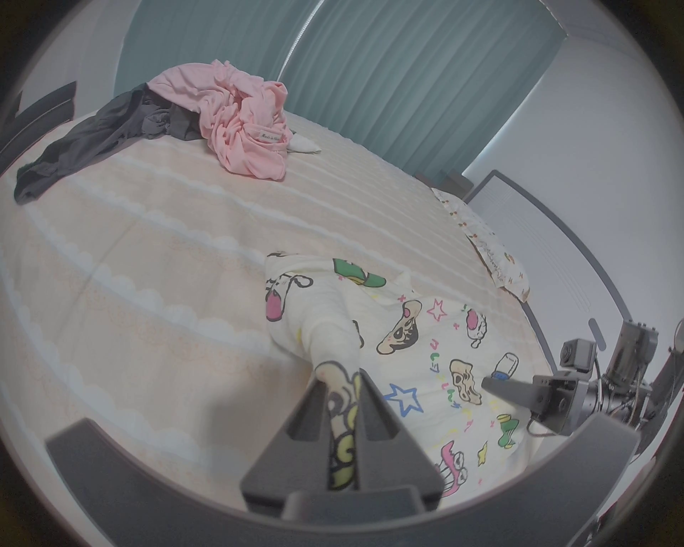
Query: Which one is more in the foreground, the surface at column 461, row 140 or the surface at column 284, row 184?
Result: The surface at column 284, row 184, by the look of it.
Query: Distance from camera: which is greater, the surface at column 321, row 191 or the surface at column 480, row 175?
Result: I'd go with the surface at column 480, row 175.
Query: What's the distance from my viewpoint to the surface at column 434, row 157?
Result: About 132.9cm from the camera.
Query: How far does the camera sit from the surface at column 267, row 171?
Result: 24.8cm, roughly.
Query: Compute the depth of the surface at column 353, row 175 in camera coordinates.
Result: 47.1cm from the camera.
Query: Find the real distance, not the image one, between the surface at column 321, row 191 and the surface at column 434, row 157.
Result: Around 157.0cm, point to point.
